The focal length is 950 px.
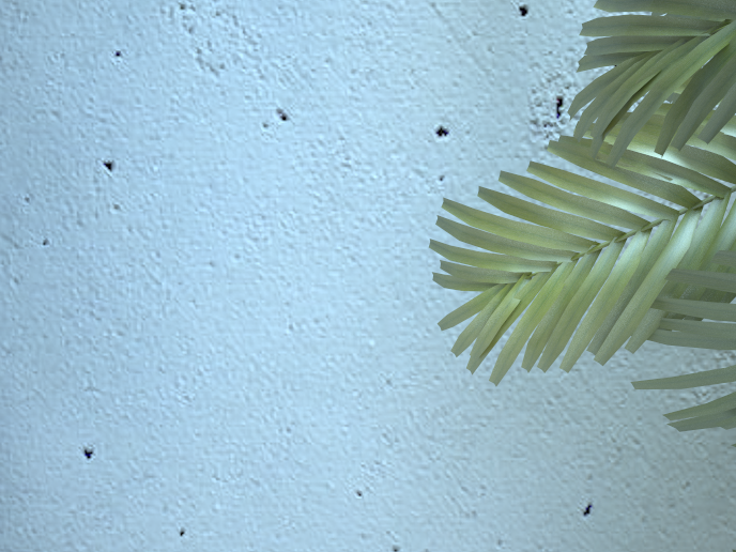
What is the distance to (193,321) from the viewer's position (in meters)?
0.98

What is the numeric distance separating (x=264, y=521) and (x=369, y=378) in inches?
7.2

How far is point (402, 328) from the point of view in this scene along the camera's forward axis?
978mm

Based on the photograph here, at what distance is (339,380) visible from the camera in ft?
3.20

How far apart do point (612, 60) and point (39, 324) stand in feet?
2.24

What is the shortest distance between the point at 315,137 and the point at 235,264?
0.15m

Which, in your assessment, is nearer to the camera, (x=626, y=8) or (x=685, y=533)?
(x=626, y=8)

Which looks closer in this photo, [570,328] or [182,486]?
[570,328]

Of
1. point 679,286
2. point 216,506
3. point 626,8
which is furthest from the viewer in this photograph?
point 216,506

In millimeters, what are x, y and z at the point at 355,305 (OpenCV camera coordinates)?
(-13, 31, 978)

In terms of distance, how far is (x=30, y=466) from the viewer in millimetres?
970

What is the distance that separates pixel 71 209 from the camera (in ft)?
3.22

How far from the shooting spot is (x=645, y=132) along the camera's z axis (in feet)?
1.85

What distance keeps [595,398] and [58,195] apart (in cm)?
59

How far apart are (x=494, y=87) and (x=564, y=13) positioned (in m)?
0.10

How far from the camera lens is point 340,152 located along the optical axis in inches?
38.8

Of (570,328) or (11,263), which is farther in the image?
(11,263)

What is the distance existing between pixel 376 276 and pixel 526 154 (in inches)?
7.9

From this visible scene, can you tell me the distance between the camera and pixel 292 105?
0.99m

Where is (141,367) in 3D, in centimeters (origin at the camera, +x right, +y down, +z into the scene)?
(-23, 9, 97)

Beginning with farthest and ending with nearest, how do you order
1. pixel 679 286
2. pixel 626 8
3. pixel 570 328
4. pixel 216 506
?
1. pixel 216 506
2. pixel 570 328
3. pixel 679 286
4. pixel 626 8

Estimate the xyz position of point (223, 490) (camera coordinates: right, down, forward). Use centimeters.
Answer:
(-15, 22, 97)

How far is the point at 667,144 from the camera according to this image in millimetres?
499
